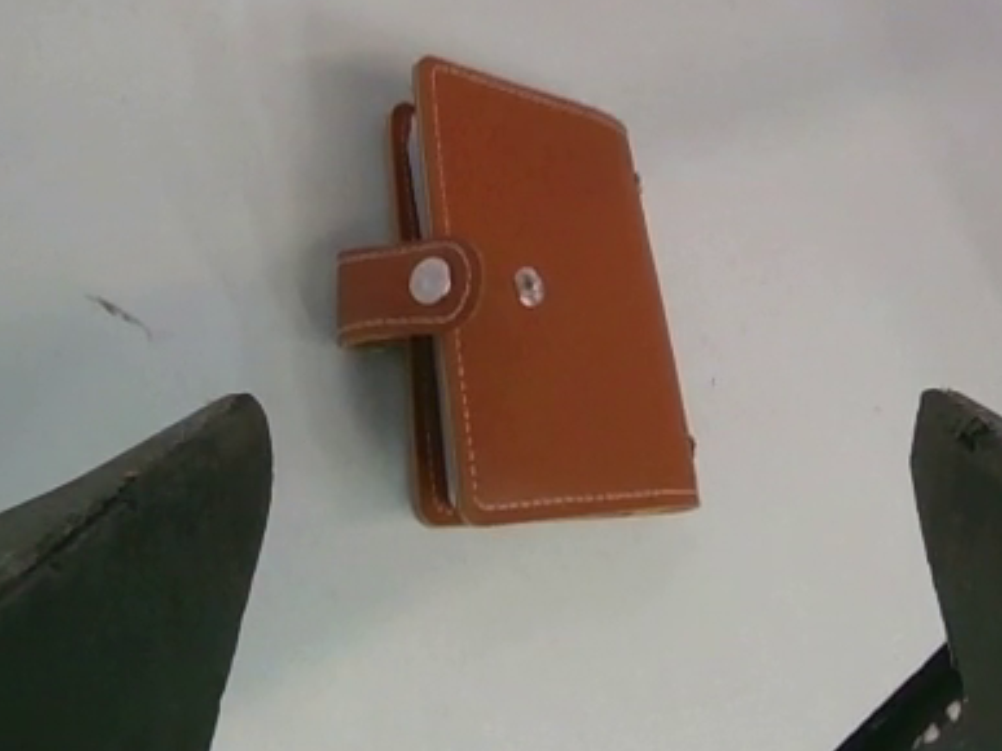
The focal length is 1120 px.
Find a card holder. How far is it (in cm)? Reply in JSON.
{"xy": [516, 296], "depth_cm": 24.8}
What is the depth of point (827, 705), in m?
0.294
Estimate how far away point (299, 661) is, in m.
0.220
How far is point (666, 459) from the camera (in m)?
0.267
